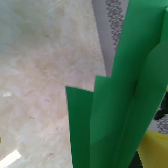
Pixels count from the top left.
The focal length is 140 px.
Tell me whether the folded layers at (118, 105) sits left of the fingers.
no
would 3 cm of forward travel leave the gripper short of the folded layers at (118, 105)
no
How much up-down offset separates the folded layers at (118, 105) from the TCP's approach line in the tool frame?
Moving 1.3 cm up aligns it.
